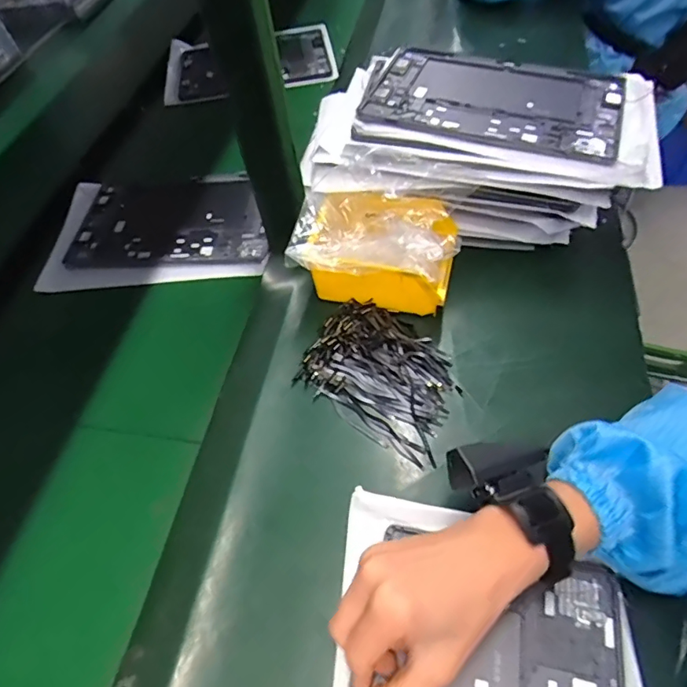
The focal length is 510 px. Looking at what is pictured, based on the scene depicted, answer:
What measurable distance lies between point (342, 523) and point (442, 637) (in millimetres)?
128

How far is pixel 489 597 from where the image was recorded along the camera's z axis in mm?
315

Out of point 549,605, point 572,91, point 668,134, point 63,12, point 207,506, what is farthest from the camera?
point 668,134

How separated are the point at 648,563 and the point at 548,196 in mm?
321

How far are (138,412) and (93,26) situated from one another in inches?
38.10

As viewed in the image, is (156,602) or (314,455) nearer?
(156,602)

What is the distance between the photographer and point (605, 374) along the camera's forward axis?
1.623 ft

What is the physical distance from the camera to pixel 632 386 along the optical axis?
1.571 ft

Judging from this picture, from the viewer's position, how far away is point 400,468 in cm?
43.1

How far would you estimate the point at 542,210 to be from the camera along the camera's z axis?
0.496 meters

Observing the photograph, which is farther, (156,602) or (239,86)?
(239,86)

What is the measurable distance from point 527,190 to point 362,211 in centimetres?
15.9

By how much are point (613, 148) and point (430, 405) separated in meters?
0.297

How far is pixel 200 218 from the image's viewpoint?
2.116ft

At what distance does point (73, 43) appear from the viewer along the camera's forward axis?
3.327ft

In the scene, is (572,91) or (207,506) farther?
(572,91)

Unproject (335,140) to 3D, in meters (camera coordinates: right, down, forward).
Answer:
(-0.009, -0.215, 0.538)

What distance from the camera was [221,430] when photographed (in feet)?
1.536

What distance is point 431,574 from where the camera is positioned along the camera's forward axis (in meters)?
0.309

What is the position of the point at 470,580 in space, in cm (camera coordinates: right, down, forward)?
(7.9, 14.8, 31.7)

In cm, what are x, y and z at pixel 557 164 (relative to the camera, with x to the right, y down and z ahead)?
(19.9, -16.6, 47.3)

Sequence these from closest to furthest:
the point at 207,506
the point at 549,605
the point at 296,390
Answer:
1. the point at 549,605
2. the point at 207,506
3. the point at 296,390

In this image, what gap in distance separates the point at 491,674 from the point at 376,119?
1.607ft
